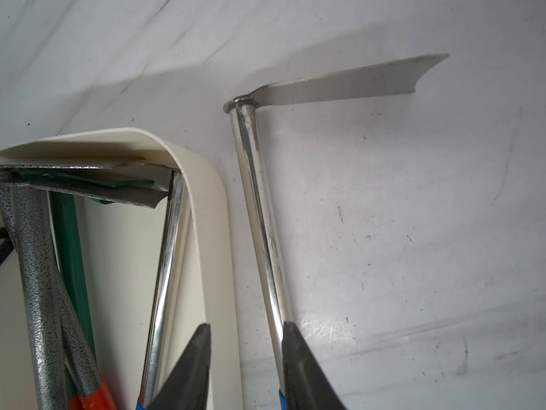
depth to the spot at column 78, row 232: 24 cm
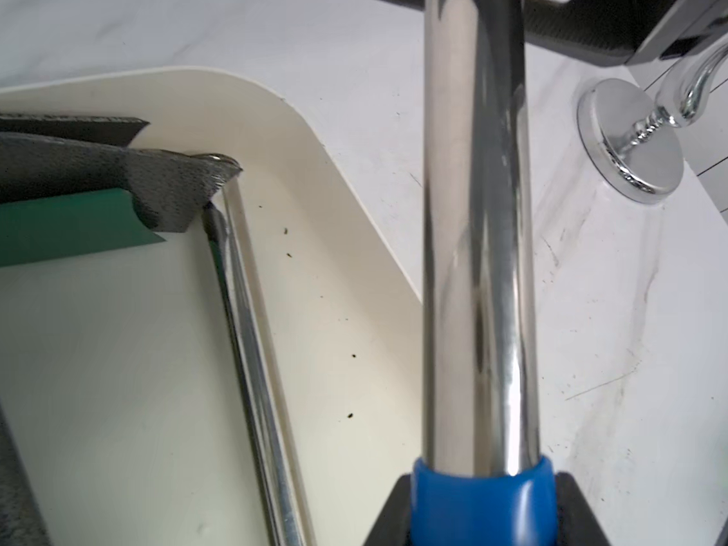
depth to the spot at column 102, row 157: 22 cm
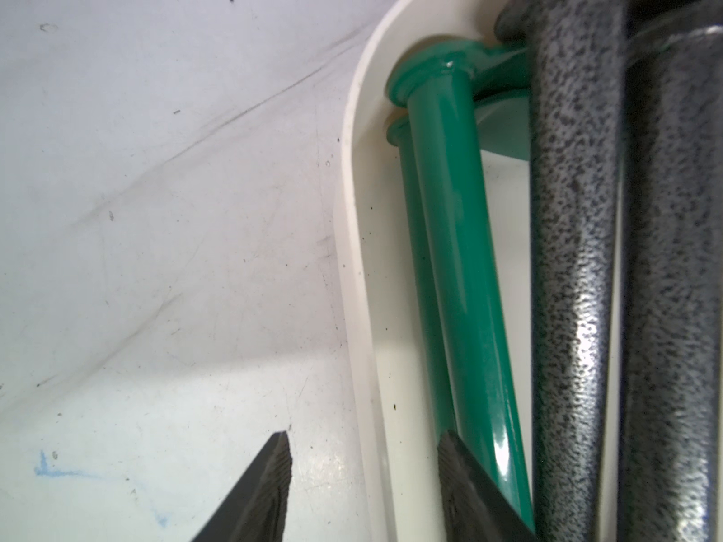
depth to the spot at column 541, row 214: 9 cm
